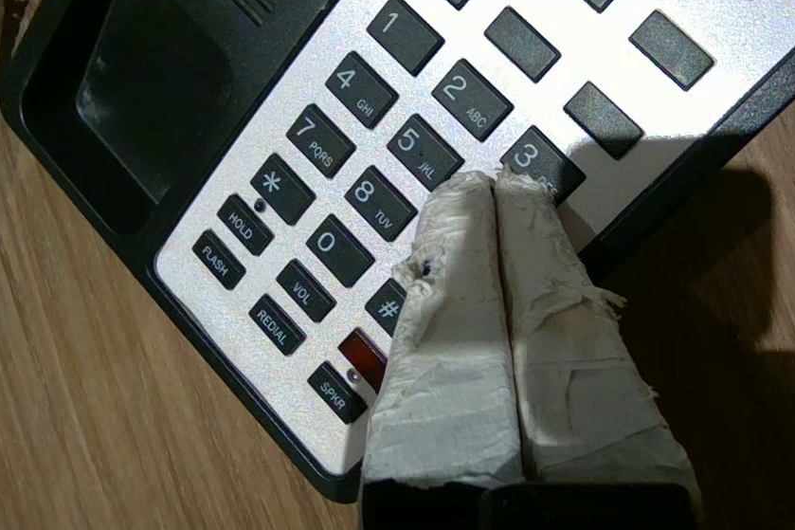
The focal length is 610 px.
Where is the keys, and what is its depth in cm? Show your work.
Pixel: (397, 141)
Edges: (400, 129), (448, 177)
Span in pixels = √((448 - 400)² + (177 - 129)²) = 68 px
True span ≈ 1.5 cm
Distance from the camera = focal length · true span / span in pixels = 610 · 1.5 / 68 = 13.5 cm
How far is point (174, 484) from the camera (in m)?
0.203
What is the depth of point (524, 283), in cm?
9.3
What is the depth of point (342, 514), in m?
0.189
